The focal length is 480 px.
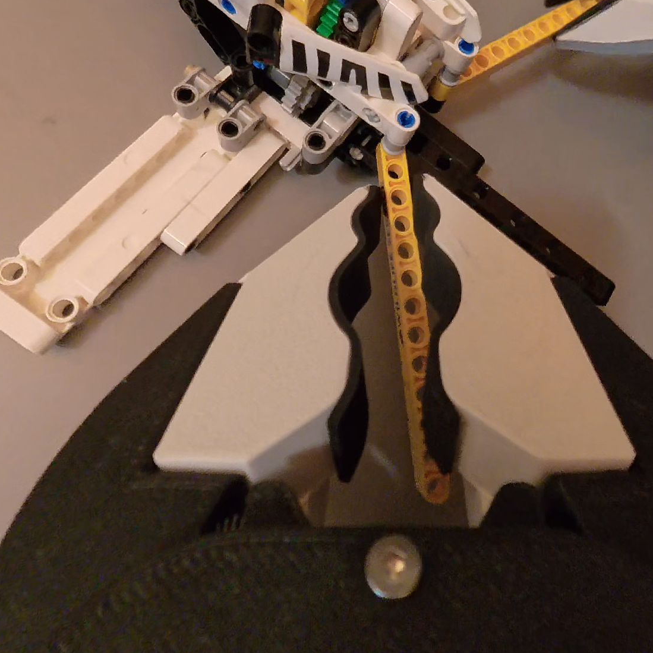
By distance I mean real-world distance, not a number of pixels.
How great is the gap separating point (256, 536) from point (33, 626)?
23mm

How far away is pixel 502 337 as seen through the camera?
8.1cm

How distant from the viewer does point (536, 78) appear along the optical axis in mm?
181

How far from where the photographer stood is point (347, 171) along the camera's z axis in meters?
0.164

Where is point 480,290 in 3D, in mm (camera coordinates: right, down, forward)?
(31, -8, 90)

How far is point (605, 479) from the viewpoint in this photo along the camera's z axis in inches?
2.44

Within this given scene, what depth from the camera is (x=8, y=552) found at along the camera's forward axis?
0.068 m

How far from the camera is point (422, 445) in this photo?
0.131 meters

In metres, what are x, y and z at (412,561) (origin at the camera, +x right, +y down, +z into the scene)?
(0.010, 0.024, 0.056)

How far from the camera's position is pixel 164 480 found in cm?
7.1

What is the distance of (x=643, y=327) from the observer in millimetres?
193

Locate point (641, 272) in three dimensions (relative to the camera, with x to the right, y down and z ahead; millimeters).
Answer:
(141, -24, 193)

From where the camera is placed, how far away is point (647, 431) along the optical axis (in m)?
0.065
